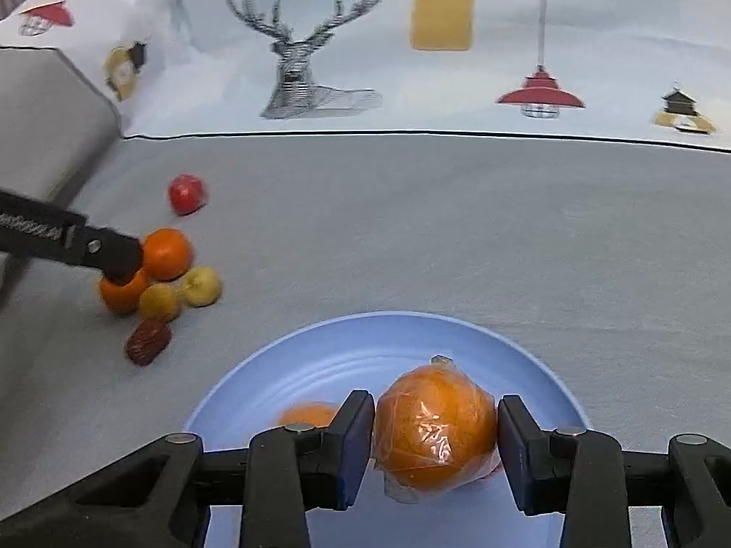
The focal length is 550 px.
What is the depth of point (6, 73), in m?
0.363
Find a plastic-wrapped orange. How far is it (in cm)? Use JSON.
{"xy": [433, 429], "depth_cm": 13.6}
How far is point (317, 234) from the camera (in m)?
0.387
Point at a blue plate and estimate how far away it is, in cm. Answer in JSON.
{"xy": [536, 372], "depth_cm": 26.4}
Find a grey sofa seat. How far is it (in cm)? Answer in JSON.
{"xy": [659, 264], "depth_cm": 33.9}
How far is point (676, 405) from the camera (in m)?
0.265
